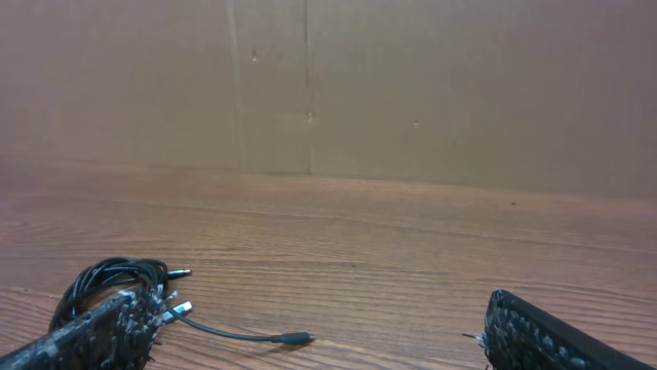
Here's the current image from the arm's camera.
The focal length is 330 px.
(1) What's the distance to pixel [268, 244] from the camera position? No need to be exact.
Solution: approximately 45 centimeters
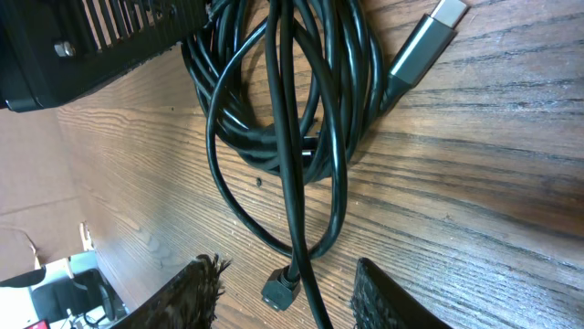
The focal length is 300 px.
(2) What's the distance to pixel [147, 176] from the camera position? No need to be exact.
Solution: approximately 34 centimeters
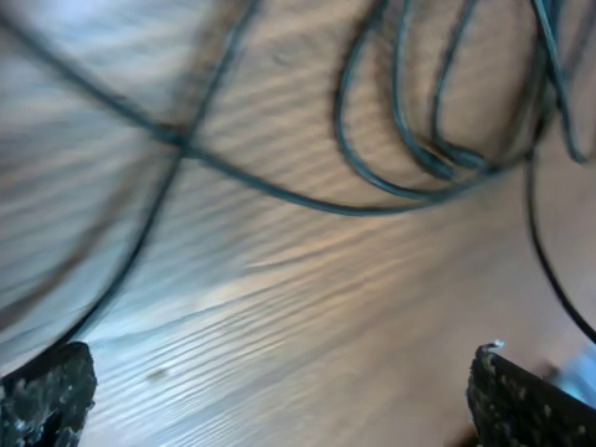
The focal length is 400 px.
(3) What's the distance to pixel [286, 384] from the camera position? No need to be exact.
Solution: approximately 22 centimeters
